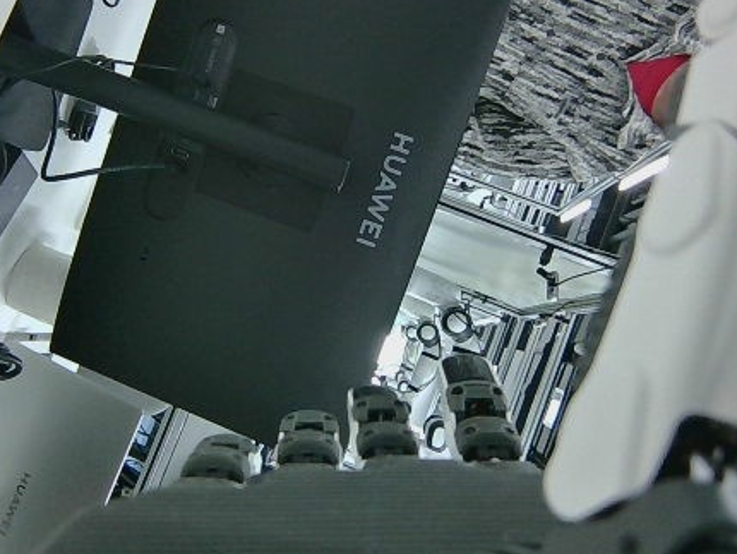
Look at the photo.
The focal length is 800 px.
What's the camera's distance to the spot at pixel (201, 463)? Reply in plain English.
The spot at pixel (201, 463) sits 16.2 cm from the camera.
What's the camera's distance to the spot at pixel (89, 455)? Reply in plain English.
The spot at pixel (89, 455) sits 85.2 cm from the camera.
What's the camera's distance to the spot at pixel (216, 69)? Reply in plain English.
The spot at pixel (216, 69) sits 72.9 cm from the camera.
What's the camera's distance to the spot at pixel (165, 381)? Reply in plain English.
The spot at pixel (165, 381) sits 76.4 cm from the camera.
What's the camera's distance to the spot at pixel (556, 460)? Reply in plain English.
The spot at pixel (556, 460) sits 8.4 cm from the camera.
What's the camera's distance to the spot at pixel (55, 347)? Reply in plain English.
The spot at pixel (55, 347) sits 78.5 cm from the camera.
